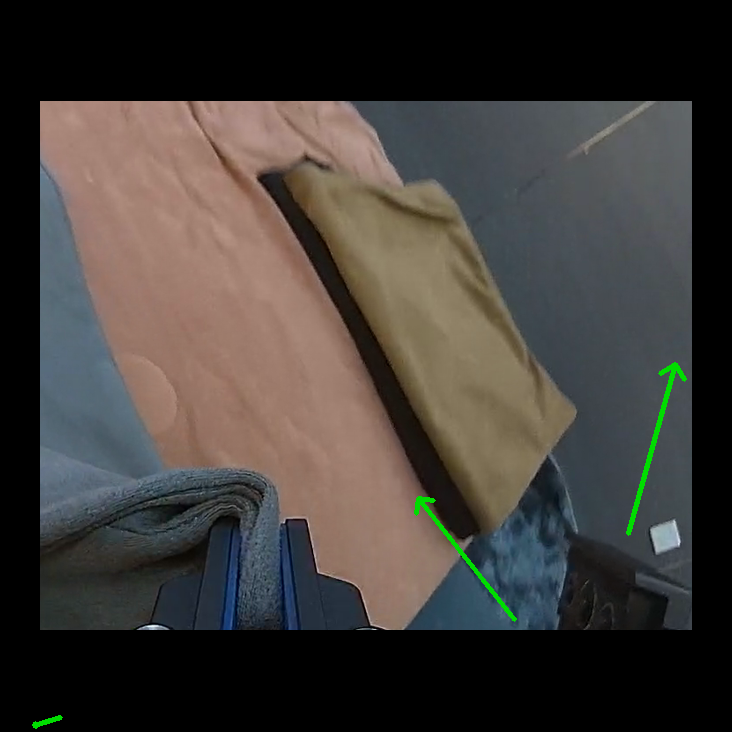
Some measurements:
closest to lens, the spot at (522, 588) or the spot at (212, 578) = The spot at (212, 578)
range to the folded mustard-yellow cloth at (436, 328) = 0.457 metres
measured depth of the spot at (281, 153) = 0.473 metres
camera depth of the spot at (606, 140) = 1.180 metres
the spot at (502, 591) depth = 1.208 metres
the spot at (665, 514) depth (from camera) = 1.368 metres
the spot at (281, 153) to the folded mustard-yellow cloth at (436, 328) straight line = 0.213 metres
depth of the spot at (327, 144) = 0.558 metres
